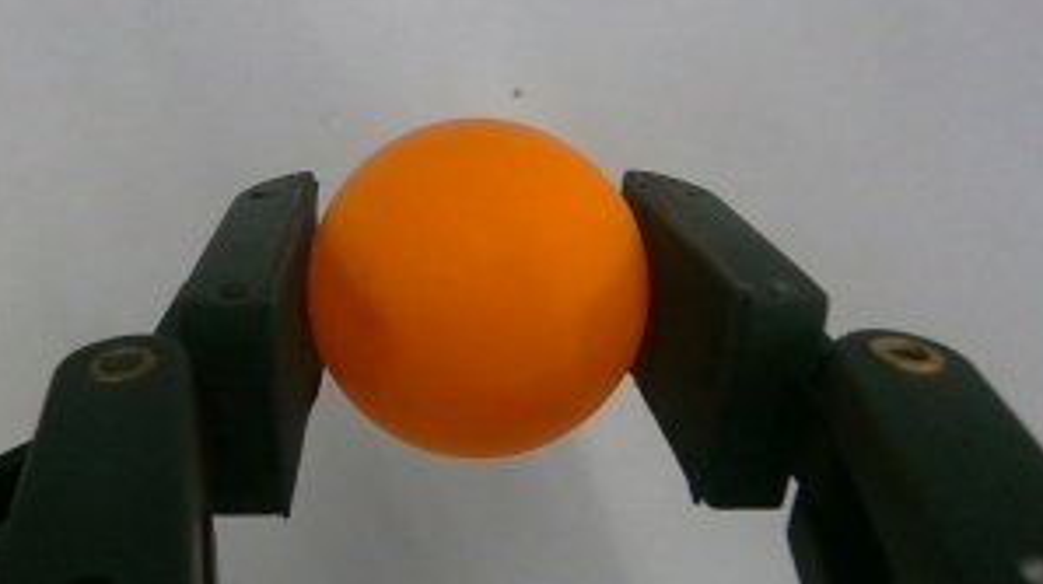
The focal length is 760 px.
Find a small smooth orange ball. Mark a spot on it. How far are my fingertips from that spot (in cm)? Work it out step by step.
Where the fingertips would meet: pixel (474, 310), depth ≈ 11.2 cm
Small smooth orange ball: pixel (474, 264), depth ≈ 8.8 cm
Ahead = object depth − fingertip depth = 8.8 − 11.2 = -2.4 cm
Right of the fingertips ≈ -0.2 cm
Down from the fingertips ≈ -0.7 cm
Total distance = √(ahead² + right² + down²) = √((-2.4)² + (-0.2)² + (-0.7)²) = 2.5 cm
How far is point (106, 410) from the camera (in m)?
0.068
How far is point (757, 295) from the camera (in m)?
0.075
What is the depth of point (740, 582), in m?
0.172
